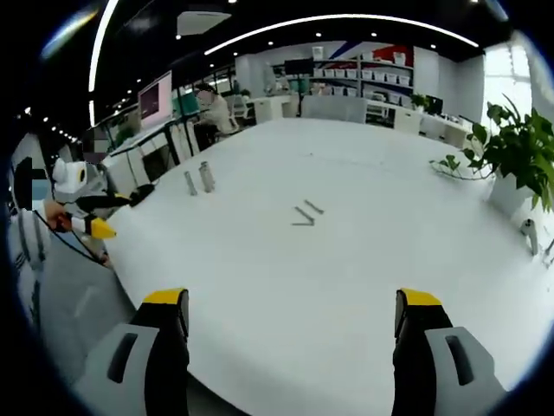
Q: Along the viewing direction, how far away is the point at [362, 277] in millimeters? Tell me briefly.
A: Approximately 217 millimeters.
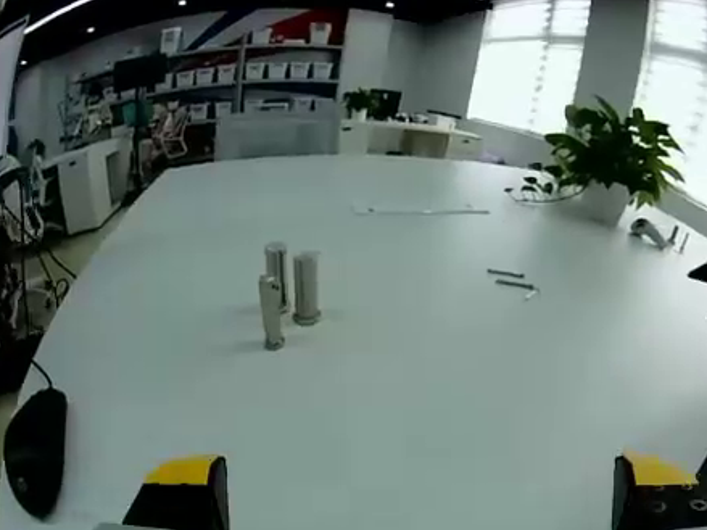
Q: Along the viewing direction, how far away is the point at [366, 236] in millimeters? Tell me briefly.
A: Approximately 494 millimeters.
